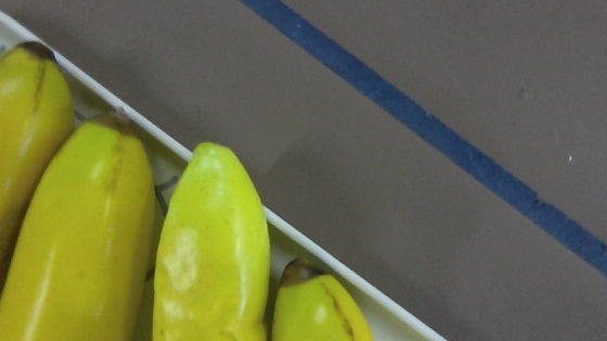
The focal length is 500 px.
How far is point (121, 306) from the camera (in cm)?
15.8
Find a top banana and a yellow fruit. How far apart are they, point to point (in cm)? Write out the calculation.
Top banana: at (37, 117), depth ≈ 16.0 cm
Yellow fruit: at (212, 254), depth ≈ 15.3 cm
Difference in the image plane ≈ 7.2 cm
Depth difference = 16.0 - 15.3 = 0.7 cm
Distance = √(difference in the image plane² + depth difference²) = √(7.2² + 0.7²) = 7.2 cm
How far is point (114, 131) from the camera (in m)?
0.166
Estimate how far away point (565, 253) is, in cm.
19.0
